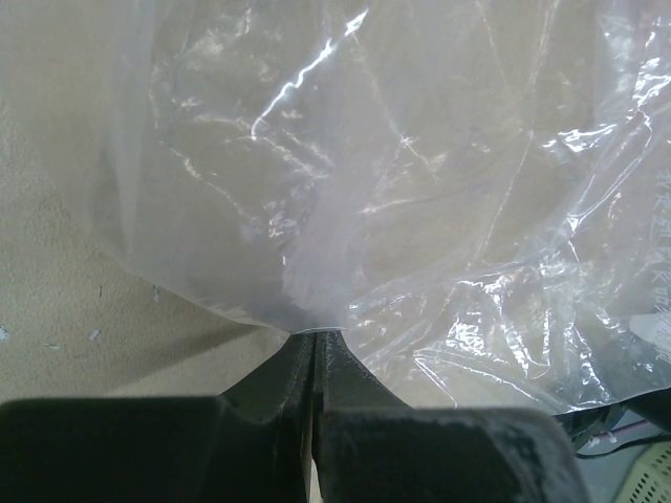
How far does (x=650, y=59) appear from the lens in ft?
0.68

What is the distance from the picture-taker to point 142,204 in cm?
11.3

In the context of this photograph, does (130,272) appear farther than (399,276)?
No

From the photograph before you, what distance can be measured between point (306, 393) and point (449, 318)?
0.13 m

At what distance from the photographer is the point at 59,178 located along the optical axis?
9.8 cm

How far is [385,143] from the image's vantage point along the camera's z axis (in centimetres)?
15.2

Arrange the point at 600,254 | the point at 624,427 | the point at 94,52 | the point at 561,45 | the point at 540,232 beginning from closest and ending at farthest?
the point at 94,52 < the point at 561,45 < the point at 540,232 < the point at 600,254 < the point at 624,427

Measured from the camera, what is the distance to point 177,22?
10.2 cm

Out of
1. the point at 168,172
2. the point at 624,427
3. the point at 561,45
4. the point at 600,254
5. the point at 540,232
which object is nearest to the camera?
the point at 168,172

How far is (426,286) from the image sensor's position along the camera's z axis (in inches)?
7.37

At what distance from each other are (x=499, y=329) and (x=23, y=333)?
0.21m

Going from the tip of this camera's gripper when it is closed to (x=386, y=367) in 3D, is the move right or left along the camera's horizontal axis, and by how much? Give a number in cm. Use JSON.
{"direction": "right", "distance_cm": 2.9}

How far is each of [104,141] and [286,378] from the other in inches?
2.90

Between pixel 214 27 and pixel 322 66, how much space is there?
3.5 cm

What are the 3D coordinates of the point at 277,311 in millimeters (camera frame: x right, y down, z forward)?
(-23, 20, 148)

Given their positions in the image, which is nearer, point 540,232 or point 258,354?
point 258,354

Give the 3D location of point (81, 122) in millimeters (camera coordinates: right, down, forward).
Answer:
(-62, -32, 96)

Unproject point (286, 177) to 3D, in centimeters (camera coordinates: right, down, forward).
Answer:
(-1.8, -2.6, 13.6)

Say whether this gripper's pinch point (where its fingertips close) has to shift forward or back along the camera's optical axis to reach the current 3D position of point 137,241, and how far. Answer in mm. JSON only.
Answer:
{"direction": "back", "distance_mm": 33}

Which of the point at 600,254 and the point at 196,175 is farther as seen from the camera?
the point at 600,254

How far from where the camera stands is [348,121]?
14.1cm

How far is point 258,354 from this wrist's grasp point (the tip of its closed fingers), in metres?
0.03

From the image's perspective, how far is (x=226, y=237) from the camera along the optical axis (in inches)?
5.12

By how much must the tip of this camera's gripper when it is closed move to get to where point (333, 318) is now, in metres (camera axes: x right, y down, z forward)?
(0.006, 0.000, 0.011)

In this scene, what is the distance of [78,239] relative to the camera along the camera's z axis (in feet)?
0.35

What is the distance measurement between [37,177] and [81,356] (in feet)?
0.18

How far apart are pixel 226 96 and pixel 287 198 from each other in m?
0.04
